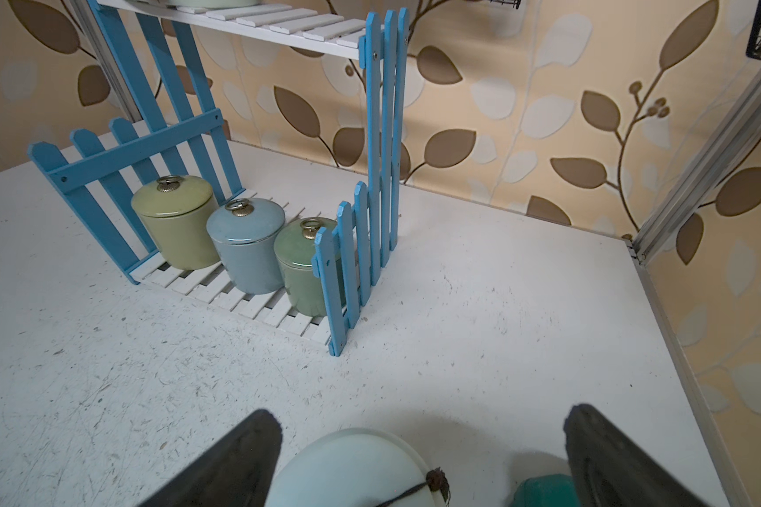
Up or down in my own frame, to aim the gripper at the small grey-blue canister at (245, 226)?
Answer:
It's down.
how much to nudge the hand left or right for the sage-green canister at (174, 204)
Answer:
Close to 282 mm to the left.
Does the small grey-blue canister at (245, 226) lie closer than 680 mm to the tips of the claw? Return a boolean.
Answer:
True
